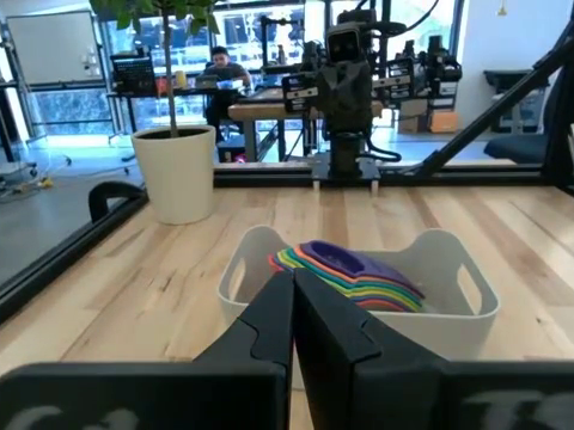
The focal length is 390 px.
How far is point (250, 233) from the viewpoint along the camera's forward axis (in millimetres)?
380

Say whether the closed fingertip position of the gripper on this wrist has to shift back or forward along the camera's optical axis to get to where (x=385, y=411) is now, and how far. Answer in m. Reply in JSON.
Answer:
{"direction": "back", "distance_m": 0.061}

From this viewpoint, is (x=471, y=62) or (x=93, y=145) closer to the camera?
(x=471, y=62)

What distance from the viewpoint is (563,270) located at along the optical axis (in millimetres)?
455

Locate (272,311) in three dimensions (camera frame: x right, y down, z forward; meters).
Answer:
(-0.003, 0.019, 0.077)

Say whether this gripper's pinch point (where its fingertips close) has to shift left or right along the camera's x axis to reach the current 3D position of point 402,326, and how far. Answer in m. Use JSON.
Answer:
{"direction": "right", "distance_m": 0.074}

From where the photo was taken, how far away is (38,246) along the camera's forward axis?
8.555ft

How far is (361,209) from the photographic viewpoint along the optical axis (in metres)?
0.640

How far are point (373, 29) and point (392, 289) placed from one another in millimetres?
448

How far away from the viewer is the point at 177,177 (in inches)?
22.66

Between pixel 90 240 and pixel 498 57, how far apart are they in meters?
4.705

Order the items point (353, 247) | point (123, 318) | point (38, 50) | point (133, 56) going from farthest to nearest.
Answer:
point (38, 50), point (133, 56), point (353, 247), point (123, 318)

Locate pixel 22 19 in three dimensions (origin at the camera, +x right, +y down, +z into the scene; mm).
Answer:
(-2978, -2203, 4087)

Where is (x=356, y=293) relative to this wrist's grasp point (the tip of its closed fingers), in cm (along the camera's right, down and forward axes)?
(5.4, 4.1, 20.0)

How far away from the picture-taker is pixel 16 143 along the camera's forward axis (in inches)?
171.95

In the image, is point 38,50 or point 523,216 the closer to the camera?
point 523,216

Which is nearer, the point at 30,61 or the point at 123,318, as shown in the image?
the point at 123,318

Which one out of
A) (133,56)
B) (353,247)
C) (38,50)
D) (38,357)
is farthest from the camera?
(38,50)

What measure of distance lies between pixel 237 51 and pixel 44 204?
245.6 centimetres

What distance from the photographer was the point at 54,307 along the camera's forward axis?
16.18 inches

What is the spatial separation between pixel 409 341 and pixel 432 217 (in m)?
0.568

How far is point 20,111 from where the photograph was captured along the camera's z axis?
441.1cm

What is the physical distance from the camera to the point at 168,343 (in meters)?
0.357

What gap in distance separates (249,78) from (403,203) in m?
3.144

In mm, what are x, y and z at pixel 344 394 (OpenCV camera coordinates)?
(9, 29, 63)

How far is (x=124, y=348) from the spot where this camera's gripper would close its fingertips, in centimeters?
30.4
